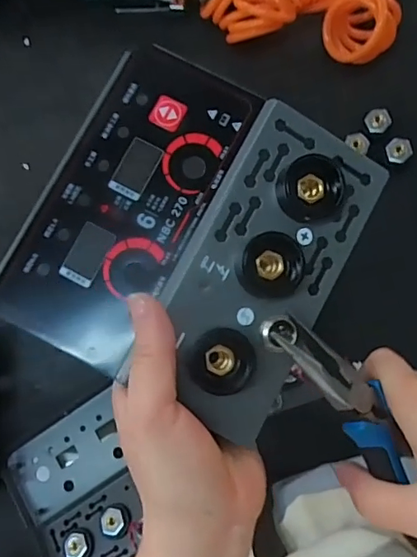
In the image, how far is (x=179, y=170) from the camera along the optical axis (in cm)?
25.7

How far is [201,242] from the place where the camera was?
249mm

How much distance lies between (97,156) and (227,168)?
2.54 inches

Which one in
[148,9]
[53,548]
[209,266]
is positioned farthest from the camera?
[148,9]

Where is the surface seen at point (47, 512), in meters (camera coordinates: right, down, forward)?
(-0.161, 0.233, 0.512)

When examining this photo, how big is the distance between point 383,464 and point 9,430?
16.71 inches

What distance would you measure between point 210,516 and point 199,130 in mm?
180

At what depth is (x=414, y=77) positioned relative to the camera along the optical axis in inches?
20.50

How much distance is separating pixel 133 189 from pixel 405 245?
1.199ft

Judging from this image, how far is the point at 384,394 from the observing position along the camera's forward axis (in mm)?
256

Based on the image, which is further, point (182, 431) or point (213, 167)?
point (213, 167)

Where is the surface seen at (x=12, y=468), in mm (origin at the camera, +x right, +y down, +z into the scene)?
(-195, 188, 512)

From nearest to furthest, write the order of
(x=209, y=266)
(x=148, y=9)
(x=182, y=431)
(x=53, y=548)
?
(x=182, y=431) < (x=209, y=266) < (x=53, y=548) < (x=148, y=9)

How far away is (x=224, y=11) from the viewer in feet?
1.717

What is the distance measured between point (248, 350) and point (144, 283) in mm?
58

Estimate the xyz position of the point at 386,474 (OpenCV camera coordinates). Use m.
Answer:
(0.086, 0.094, 0.248)

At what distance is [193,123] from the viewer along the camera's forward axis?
0.854ft

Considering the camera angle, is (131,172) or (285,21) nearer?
(131,172)

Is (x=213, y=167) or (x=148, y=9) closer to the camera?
(x=213, y=167)

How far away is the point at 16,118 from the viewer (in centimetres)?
58.7

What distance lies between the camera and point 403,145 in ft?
1.612

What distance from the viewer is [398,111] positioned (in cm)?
53.2

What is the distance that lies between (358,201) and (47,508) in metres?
0.438
